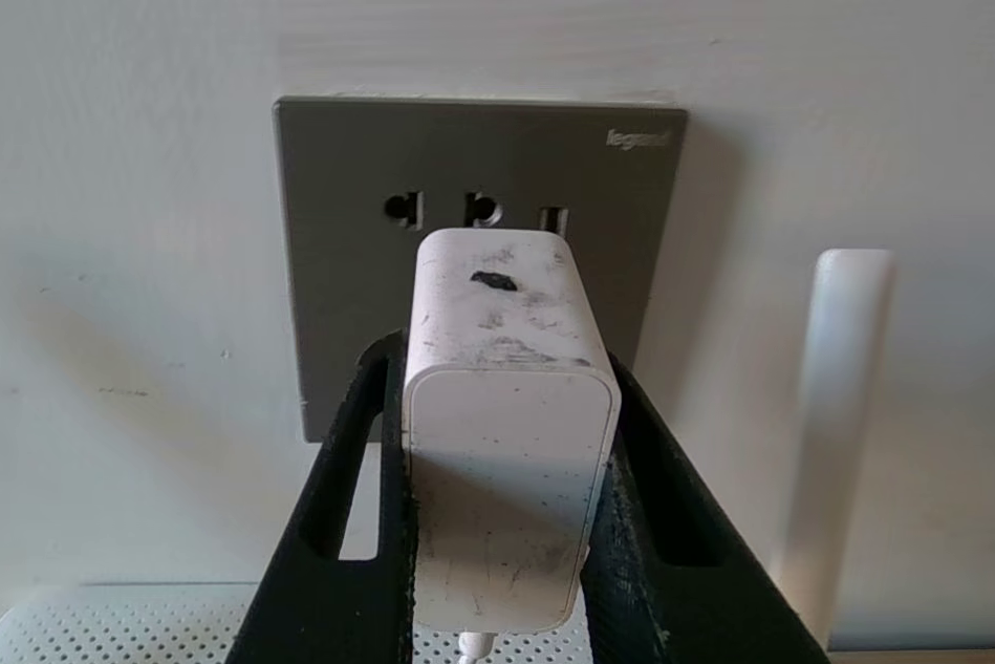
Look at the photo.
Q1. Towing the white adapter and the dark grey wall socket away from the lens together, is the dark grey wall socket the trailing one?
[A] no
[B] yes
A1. A

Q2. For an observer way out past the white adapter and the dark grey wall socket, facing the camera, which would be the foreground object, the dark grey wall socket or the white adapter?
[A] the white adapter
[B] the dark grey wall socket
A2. B

